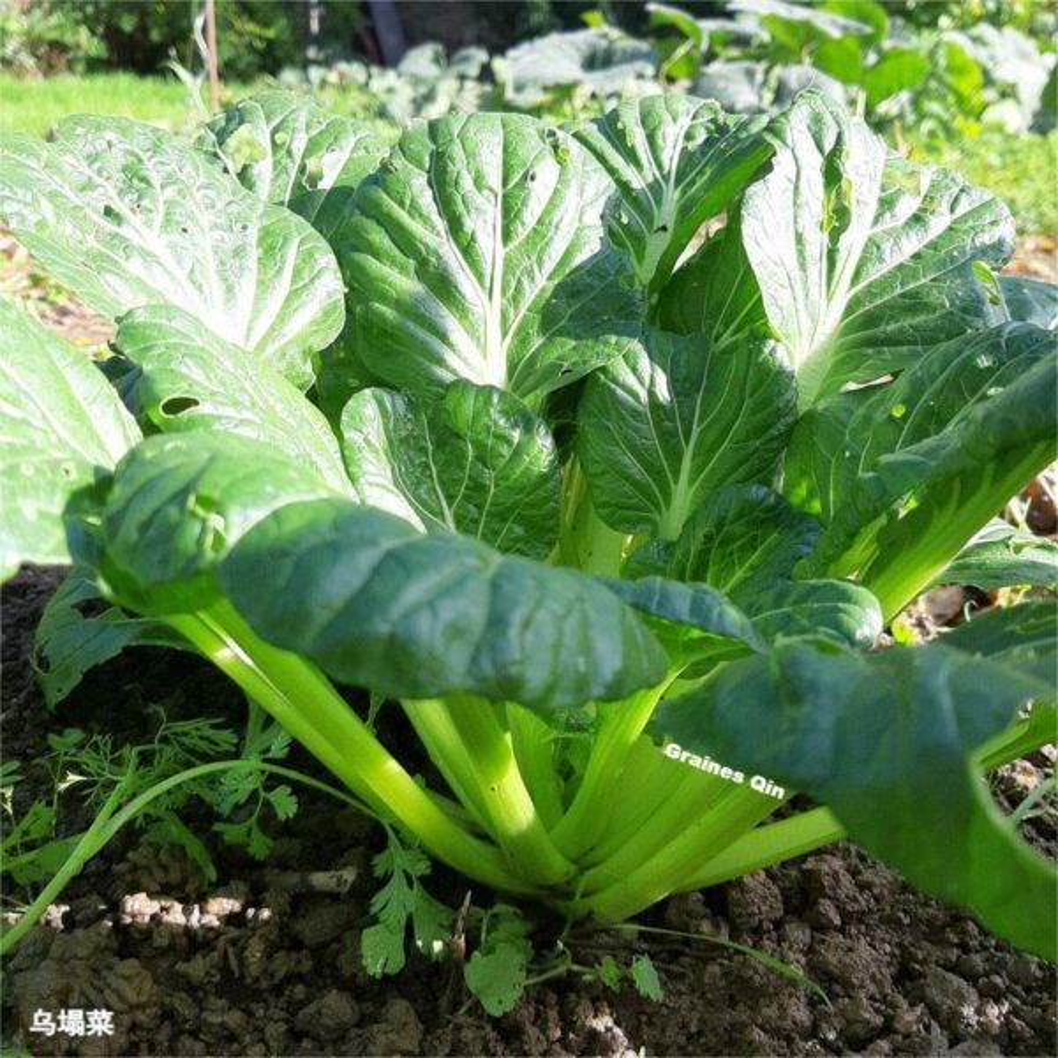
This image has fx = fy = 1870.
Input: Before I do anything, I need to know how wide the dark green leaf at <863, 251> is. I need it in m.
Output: 0.100 m or so.
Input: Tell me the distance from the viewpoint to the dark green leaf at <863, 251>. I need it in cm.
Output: Approximately 68.9 cm.
